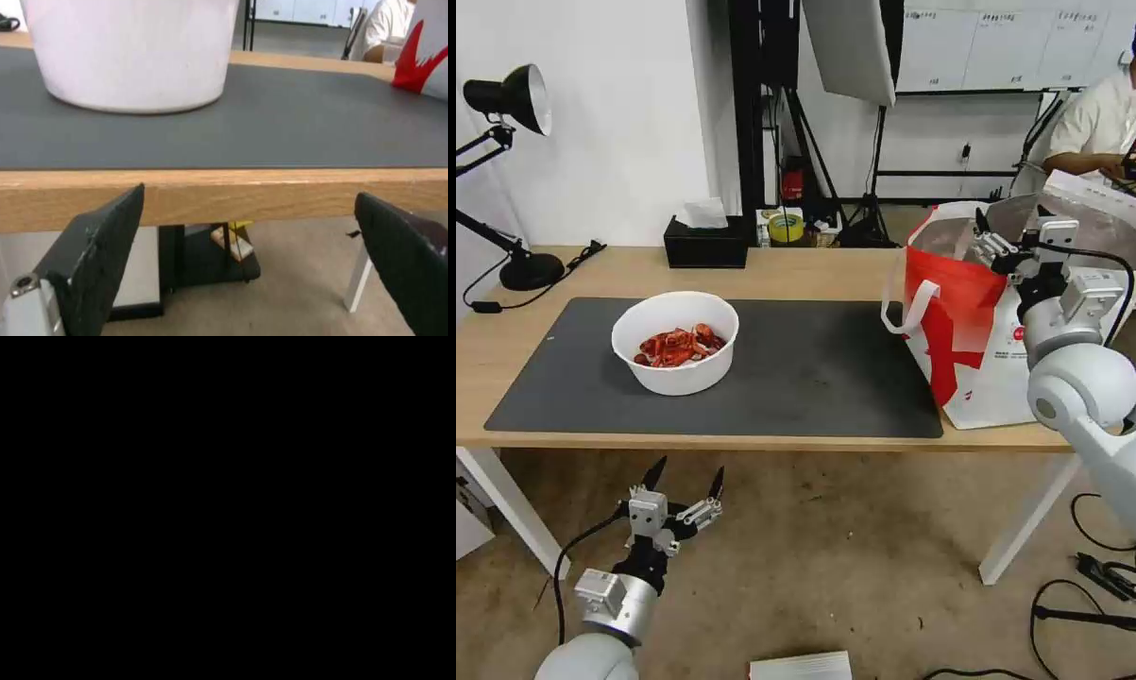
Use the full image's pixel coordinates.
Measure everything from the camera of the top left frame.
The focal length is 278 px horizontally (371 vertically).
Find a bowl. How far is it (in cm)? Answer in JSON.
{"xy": [132, 49], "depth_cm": 23.5}
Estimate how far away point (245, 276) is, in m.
1.232
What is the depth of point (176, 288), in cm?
119.1
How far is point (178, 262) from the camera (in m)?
1.236
